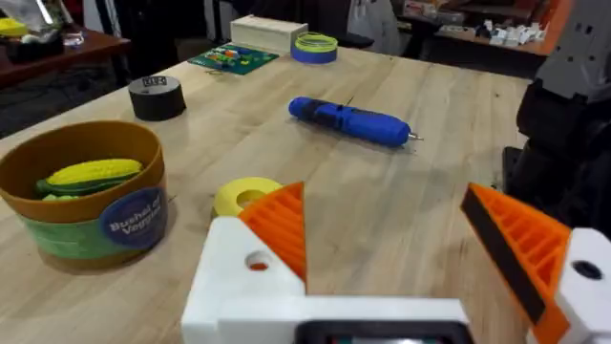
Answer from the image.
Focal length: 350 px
Would you say the surface at (x=452, y=41) or the surface at (x=202, y=239) is farther from the camera?
1. the surface at (x=452, y=41)
2. the surface at (x=202, y=239)
1.
What depth would a depth sensor at the camera report for the surface at (x=22, y=274)?
1. 69.4 centimetres
2. 33.4 centimetres
3. 100.0 centimetres
4. 48.1 centimetres
2.
how far between the surface at (x=22, y=274) and the surface at (x=452, y=41)
1. 1416.3 centimetres
2. 171.5 centimetres
3. 700.7 centimetres
4. 346.7 centimetres
2.
